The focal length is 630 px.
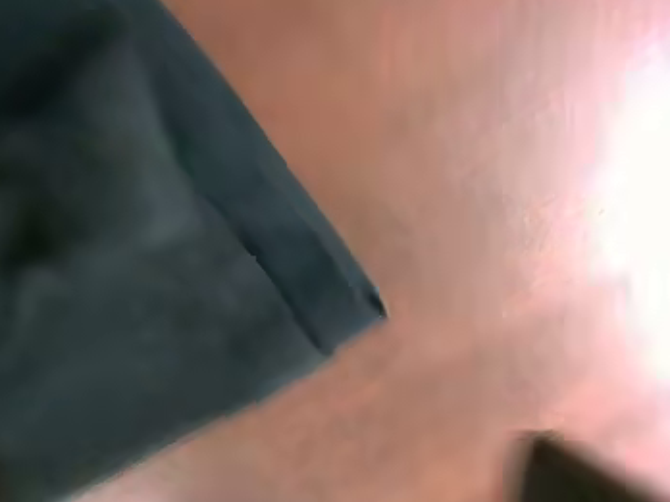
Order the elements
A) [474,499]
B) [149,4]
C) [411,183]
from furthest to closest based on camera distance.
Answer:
[474,499], [411,183], [149,4]

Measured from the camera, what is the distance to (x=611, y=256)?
8.88 inches

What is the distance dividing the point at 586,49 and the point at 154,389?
0.19m

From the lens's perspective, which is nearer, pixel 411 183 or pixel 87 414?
pixel 411 183

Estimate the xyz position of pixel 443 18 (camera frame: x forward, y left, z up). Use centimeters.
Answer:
(19.5, -3.3, 7.2)

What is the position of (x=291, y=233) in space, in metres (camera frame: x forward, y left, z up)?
(0.217, 0.016, 0.006)

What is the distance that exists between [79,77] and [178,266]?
7.3 cm

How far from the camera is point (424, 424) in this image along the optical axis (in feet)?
0.81

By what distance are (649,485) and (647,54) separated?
163 millimetres

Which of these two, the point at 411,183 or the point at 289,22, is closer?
the point at 289,22

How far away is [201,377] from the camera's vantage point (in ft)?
0.77

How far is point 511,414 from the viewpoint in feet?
0.81

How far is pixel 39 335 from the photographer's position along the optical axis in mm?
226

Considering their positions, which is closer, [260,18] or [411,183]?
[260,18]

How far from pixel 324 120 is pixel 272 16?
3.7 cm

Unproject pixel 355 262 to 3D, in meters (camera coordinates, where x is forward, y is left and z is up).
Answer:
(0.222, -0.006, -0.004)

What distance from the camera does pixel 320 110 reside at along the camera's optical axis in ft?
0.67

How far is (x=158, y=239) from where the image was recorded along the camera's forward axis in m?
0.21

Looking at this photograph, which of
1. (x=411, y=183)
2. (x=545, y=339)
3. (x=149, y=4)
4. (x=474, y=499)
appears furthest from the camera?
(x=474, y=499)

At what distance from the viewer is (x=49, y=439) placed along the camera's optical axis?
0.24m

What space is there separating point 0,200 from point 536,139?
7.21 inches

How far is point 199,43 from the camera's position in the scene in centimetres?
19.3

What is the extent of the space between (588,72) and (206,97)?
0.393 feet
